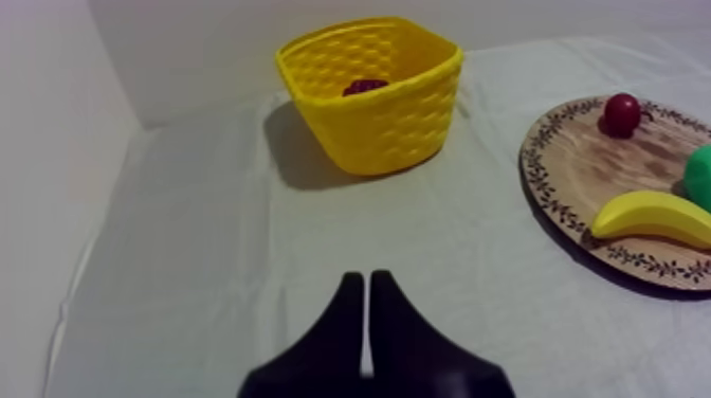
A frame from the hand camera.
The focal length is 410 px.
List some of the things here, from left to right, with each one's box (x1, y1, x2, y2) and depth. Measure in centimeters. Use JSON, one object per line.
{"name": "yellow plastic basket", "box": [276, 17, 463, 175], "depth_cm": 40.8}
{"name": "dark purple grapes", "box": [343, 79, 388, 96], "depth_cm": 51.3}
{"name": "round wooden plate", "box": [519, 97, 711, 291], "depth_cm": 40.7}
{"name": "yellow banana", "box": [590, 191, 711, 249], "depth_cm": 29.9}
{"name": "red round fruit", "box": [604, 93, 642, 138], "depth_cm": 41.4}
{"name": "green round fruit", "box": [683, 145, 711, 212], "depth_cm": 30.8}

